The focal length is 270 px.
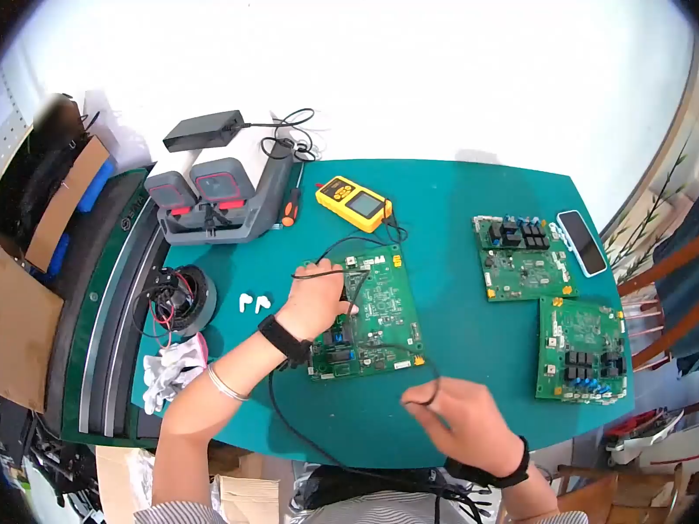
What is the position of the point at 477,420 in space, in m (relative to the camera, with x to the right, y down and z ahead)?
(0.110, 0.136, 0.183)

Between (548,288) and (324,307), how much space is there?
0.381 metres

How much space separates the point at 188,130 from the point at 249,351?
417 mm

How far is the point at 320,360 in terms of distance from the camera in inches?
14.47

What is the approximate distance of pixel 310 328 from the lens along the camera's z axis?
0.934 feet

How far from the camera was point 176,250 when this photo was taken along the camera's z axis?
0.518 metres

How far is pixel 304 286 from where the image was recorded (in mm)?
321

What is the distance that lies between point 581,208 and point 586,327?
31.7 cm

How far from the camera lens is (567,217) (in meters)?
0.502

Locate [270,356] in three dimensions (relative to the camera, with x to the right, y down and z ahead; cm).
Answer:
(-8.5, 10.0, 26.3)

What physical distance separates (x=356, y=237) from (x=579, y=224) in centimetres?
58.4

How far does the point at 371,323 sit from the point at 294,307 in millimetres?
146

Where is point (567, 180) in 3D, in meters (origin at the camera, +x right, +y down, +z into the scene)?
(0.553, -0.211, 0.493)

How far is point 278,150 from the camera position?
1.665 ft

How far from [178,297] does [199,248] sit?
157 millimetres

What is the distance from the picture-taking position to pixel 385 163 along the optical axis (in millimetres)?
562

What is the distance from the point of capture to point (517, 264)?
406mm

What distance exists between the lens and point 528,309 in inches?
14.23
